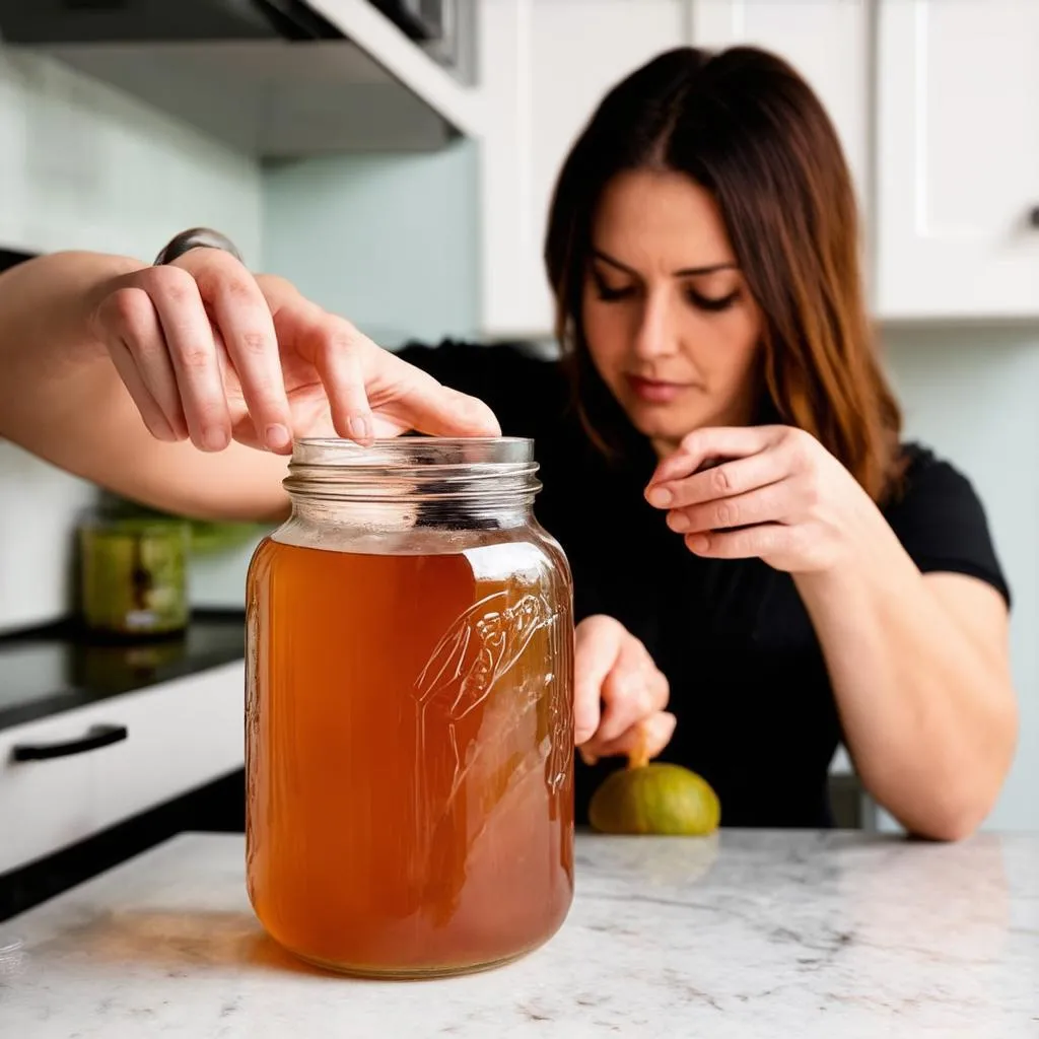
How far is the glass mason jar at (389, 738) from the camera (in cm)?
57.1
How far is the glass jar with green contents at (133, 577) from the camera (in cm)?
167.8
